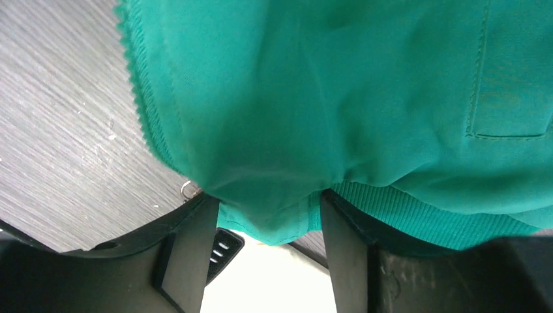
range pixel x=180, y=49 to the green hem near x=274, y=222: 0.091 m
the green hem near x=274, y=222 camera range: 0.145 m
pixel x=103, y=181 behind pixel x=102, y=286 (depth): 0.113 m
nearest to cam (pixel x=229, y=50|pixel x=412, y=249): pixel x=412, y=249
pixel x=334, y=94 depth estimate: 0.116 m
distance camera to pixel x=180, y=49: 0.108 m
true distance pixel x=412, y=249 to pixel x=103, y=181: 0.166 m
